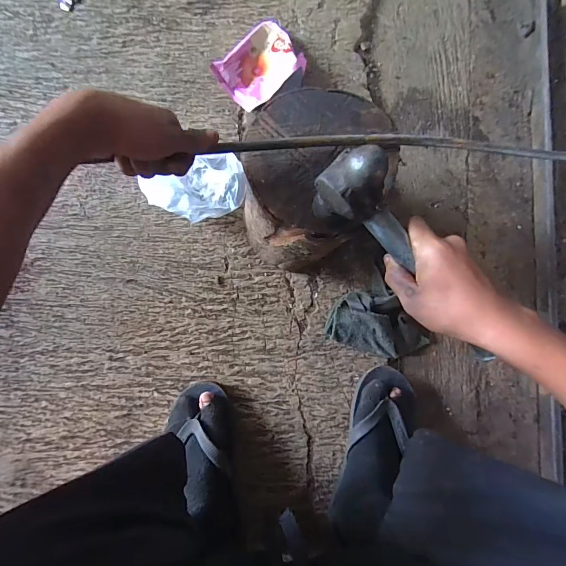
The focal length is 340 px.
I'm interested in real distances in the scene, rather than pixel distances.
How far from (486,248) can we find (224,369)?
525 mm

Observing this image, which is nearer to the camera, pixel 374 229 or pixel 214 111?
pixel 374 229

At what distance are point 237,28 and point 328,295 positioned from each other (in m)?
0.540

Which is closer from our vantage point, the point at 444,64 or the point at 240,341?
the point at 240,341

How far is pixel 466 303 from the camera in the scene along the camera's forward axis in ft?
0.935

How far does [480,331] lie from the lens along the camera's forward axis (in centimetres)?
28.0

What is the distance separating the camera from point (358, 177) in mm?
269

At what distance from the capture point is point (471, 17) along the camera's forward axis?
2.264 ft

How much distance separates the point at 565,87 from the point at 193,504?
3.364ft

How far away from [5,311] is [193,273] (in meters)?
0.319

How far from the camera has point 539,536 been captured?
247 millimetres

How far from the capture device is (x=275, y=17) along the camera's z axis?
655 mm

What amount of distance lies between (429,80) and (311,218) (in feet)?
1.587

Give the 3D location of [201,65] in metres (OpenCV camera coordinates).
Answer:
(-0.154, -0.408, 0.636)

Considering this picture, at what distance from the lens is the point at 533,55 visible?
69.0 cm

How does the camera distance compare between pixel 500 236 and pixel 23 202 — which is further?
pixel 500 236

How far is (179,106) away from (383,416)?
2.097 feet

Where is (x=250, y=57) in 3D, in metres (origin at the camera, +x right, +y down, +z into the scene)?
(-0.059, -0.415, 0.622)

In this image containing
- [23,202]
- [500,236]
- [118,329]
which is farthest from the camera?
[500,236]

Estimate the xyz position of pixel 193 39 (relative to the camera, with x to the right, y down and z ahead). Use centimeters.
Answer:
(-16.8, -45.9, 63.8)

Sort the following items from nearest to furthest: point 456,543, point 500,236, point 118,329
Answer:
point 456,543 → point 118,329 → point 500,236

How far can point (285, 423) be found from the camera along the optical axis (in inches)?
22.06

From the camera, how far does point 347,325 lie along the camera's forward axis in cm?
56.4
